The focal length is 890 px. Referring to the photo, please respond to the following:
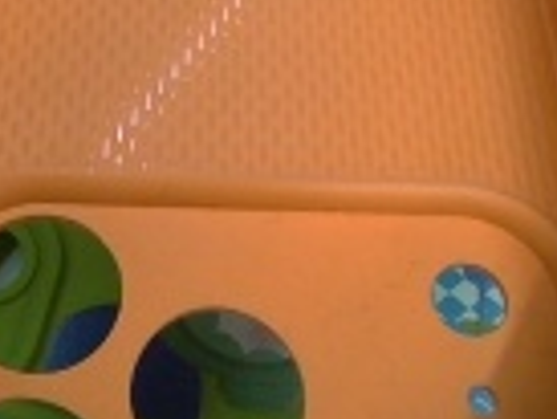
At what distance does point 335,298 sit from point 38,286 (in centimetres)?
9.2

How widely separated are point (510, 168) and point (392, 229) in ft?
0.044

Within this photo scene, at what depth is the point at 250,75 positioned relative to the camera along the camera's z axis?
0.294 feet

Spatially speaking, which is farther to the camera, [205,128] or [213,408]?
[213,408]

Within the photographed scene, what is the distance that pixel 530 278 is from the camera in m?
0.084

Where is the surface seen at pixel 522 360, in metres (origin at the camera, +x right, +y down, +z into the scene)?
(0.021, 0.013, 0.081)

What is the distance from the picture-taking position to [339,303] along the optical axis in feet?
0.267

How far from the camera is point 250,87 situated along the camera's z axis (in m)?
0.089

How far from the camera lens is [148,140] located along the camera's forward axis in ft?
0.278

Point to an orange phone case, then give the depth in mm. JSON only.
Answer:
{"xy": [258, 58], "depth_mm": 90}

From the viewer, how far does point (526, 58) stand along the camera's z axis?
0.093 meters

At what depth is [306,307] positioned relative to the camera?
8.1 cm

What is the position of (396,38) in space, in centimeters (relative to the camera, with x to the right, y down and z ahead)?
(1.2, -1.8, 9.3)

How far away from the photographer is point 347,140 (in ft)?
0.289

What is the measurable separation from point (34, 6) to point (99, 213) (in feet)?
0.080
